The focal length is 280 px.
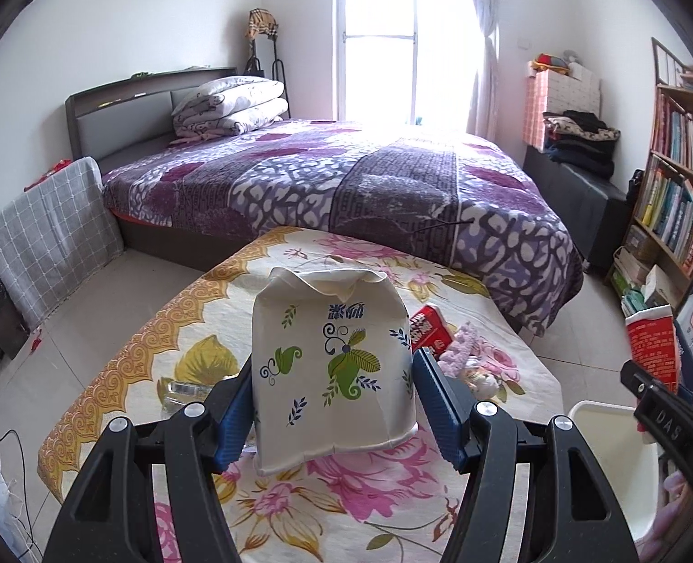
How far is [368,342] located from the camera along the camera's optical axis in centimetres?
11.1

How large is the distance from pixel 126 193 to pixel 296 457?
3.898 ft

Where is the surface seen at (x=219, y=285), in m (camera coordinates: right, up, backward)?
(-0.217, -0.007, -0.445)

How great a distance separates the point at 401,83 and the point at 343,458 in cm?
268.6

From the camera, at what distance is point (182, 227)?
767 mm

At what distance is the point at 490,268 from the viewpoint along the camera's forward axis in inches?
19.68

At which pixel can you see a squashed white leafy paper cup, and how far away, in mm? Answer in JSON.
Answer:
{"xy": [330, 371], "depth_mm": 104}

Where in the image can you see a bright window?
[378,46]

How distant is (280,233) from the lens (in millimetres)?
585

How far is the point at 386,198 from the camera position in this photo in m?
0.546

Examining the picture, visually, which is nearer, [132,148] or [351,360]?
[351,360]

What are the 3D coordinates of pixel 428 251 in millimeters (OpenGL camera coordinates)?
(162, 60, -539)

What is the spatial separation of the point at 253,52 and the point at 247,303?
2.548 meters

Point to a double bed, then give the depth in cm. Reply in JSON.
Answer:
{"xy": [338, 183], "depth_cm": 59.1}

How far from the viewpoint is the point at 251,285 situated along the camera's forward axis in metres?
0.442

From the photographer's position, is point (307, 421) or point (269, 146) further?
point (269, 146)

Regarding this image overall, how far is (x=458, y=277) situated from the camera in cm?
47.7

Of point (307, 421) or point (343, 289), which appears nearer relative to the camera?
point (307, 421)

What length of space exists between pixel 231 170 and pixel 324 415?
0.786 metres

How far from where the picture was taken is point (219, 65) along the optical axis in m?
1.612
